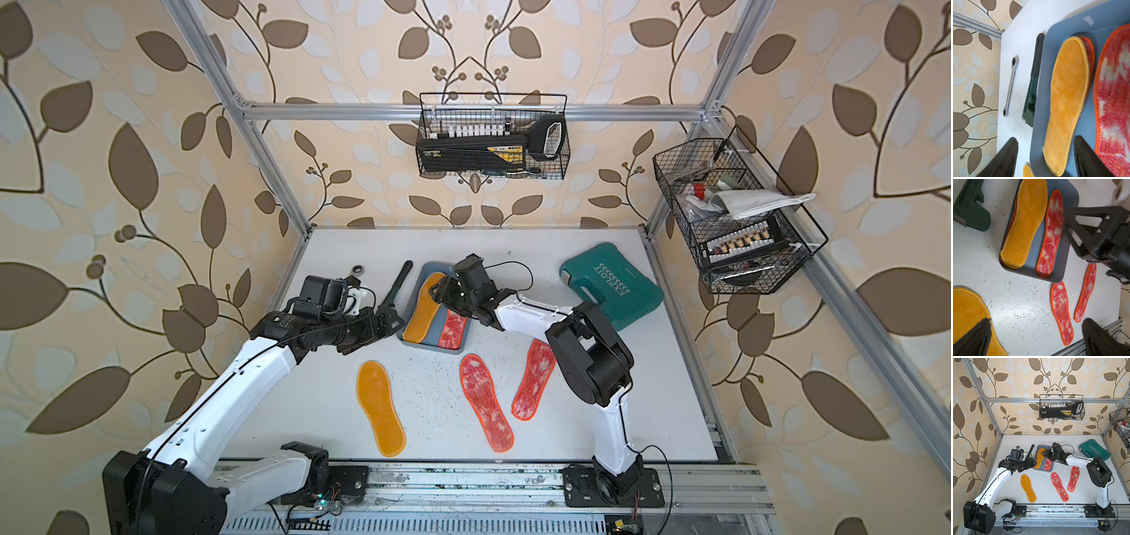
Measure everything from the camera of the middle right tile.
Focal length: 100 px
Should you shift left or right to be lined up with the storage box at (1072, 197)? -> right
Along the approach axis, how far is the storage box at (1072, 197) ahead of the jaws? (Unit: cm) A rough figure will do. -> 31 centimetres
